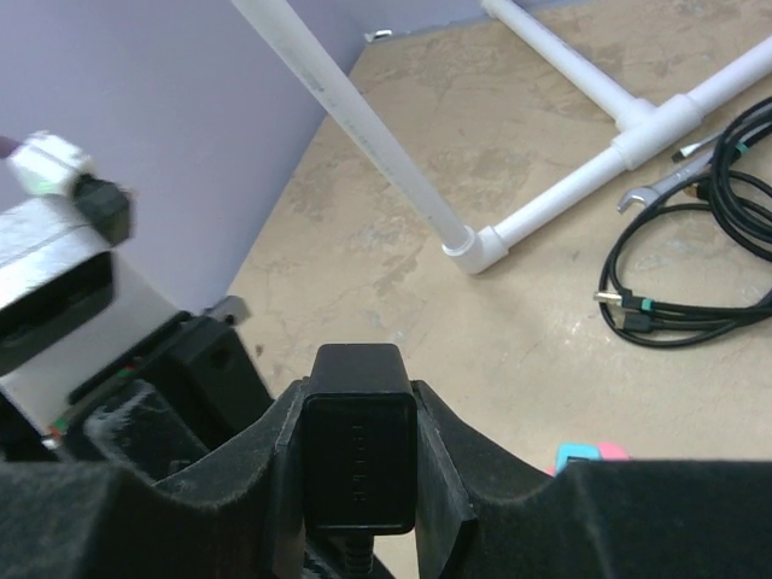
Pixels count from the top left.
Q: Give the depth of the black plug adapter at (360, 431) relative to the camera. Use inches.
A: 4.6in
